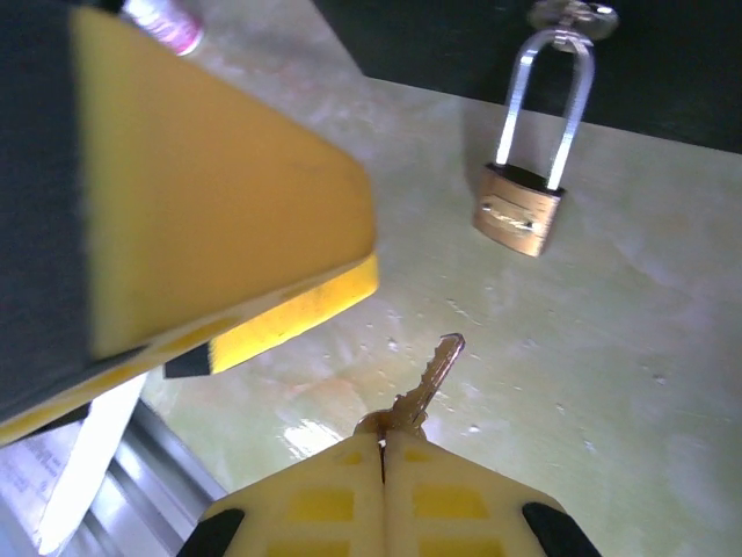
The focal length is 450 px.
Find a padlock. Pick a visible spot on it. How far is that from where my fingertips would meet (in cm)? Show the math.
Where the fingertips would meet: at (382, 456), depth ≈ 9.3 cm
Padlock: at (518, 200), depth ≈ 15.8 cm
Forward = object depth - fingertip depth = 15.8 - 9.3 = 6.5 cm
Right of the fingertips ≈ 4.9 cm
Down from the fingertips ≈ -6.4 cm
Total distance = √(forward² + right² + down²) = √(6.5² + 4.9² + (-6.4)²) = 10.4 cm
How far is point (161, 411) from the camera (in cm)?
23.7
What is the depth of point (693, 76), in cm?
12.8
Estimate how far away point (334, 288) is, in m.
0.136
